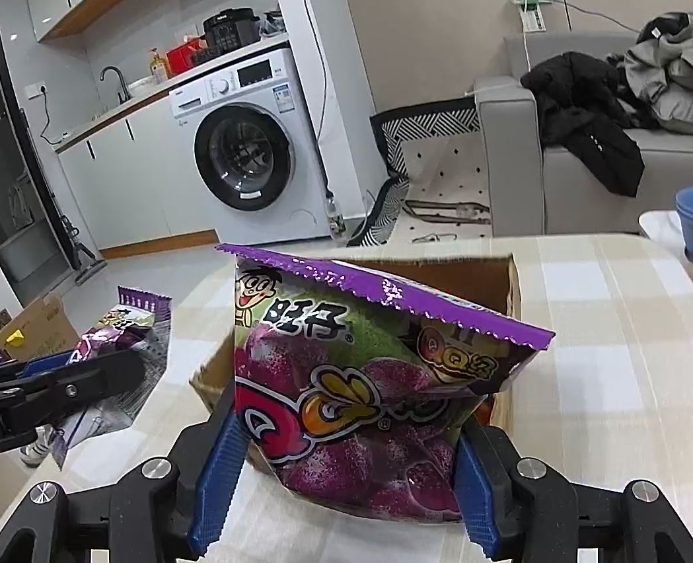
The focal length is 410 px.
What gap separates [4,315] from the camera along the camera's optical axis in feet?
4.601

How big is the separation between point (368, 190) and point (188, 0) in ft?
6.981

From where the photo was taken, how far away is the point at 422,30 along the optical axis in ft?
6.879

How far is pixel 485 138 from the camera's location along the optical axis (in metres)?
1.346

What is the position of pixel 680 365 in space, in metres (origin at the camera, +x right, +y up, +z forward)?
(0.324, -0.079, 0.286)

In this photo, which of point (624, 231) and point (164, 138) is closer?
point (624, 231)

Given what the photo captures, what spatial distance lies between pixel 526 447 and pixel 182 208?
2551mm

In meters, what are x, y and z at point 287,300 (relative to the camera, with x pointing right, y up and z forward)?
(-0.014, -0.005, 0.098)

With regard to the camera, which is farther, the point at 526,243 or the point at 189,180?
the point at 189,180

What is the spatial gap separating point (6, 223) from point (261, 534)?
14.108ft

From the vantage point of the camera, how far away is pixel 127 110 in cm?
216.5

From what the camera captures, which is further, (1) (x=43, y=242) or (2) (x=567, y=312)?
(1) (x=43, y=242)

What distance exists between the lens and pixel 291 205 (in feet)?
6.603

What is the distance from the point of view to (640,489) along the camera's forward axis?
60 mm

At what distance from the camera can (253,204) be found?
1.976m

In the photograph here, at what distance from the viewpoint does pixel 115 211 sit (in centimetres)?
268.7

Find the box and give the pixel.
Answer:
(509, 283)

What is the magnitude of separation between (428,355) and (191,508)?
2.39 inches
